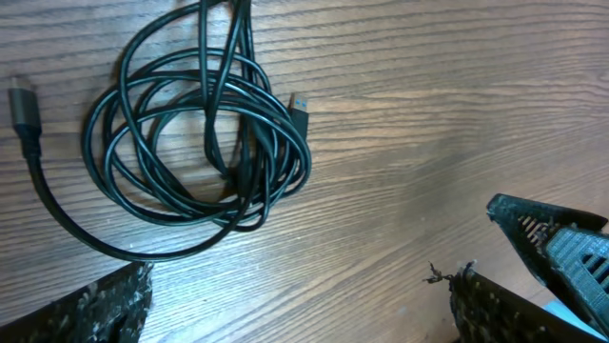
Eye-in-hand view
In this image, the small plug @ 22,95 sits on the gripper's left.
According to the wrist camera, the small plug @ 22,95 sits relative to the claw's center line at 0.04 m up.
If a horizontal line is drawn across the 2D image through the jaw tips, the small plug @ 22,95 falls above it.
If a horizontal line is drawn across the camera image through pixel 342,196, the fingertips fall below it.
